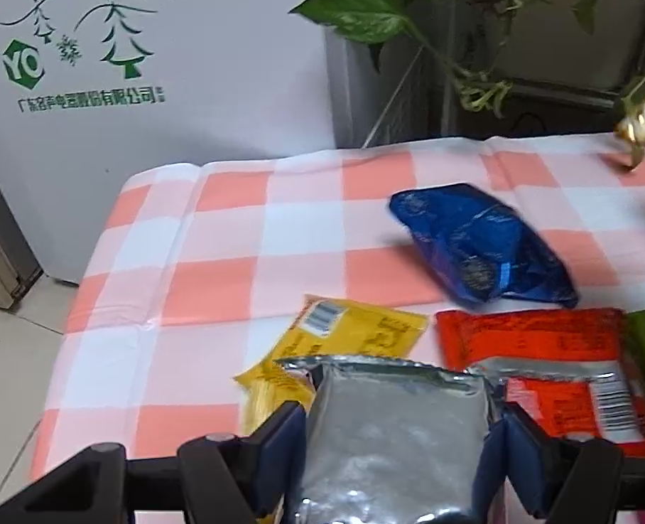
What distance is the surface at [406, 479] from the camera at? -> 11.6 centimetres.
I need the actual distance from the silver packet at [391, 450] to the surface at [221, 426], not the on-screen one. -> 14.7 centimetres.
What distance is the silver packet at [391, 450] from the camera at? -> 12.2 centimetres.
